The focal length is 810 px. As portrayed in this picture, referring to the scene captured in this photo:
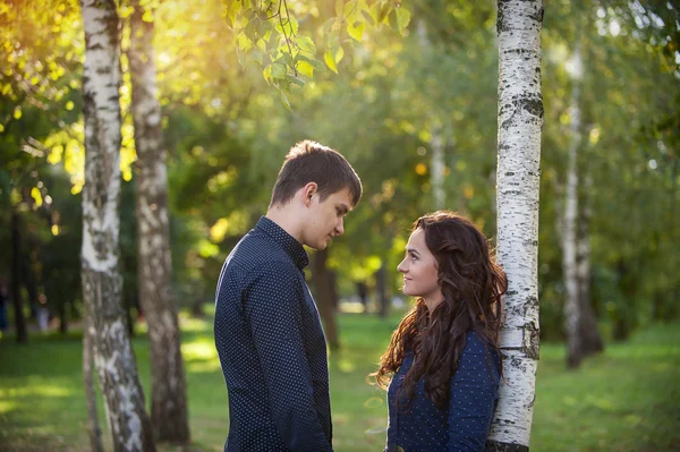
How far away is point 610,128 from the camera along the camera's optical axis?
16188mm

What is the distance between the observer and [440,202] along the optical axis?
18.2 m

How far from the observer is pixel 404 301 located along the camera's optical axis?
74.4 metres

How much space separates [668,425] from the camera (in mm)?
10031

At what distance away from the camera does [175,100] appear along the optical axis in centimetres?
1040

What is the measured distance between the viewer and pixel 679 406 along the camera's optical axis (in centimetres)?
1145

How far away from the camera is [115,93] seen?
20.1ft

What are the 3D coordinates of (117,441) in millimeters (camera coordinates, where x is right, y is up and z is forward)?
(-1742, -1685, 6375)

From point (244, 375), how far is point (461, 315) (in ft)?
2.89

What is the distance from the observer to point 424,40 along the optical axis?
714 inches

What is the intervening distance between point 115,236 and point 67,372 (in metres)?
15.7

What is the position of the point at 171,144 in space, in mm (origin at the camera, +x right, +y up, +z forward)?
(-2889, 1401, 13984)

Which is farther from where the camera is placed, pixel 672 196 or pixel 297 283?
pixel 672 196

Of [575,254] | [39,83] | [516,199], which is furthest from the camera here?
[575,254]

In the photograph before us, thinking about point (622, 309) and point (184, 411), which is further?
point (622, 309)

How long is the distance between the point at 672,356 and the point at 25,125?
1890 cm

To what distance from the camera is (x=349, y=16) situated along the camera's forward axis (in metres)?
4.28

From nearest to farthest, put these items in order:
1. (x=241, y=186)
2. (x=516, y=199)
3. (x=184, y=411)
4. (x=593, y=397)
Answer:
(x=516, y=199)
(x=184, y=411)
(x=593, y=397)
(x=241, y=186)

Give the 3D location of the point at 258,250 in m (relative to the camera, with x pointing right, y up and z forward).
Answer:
(-0.30, -0.09, 3.01)

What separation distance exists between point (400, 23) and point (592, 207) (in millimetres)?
16971

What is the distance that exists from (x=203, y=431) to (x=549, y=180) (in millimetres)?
13133

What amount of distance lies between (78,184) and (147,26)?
2.08 metres
